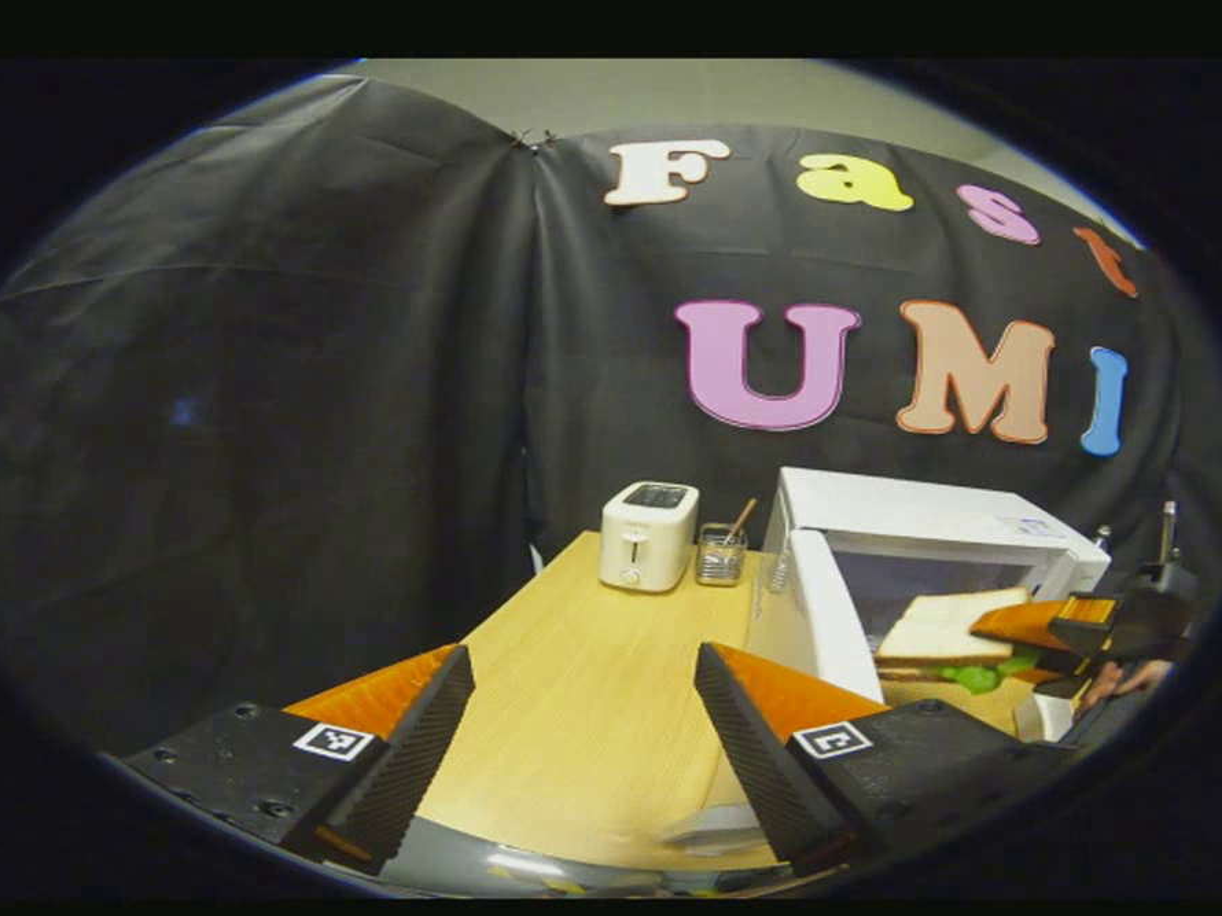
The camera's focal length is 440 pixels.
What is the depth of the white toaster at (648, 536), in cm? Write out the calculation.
True size ≈ 13.4 cm
Opposite edges: (602, 531), (692, 541)
Apparent size = √((692 − 602)² + (541 − 531)²) = 91 px
Depth = focal length × true size ÷ apparent size = 440 × 13.4 ÷ 91 = 64.8 cm
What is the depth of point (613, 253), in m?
0.727
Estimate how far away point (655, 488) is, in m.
0.757
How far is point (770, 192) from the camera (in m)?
0.574
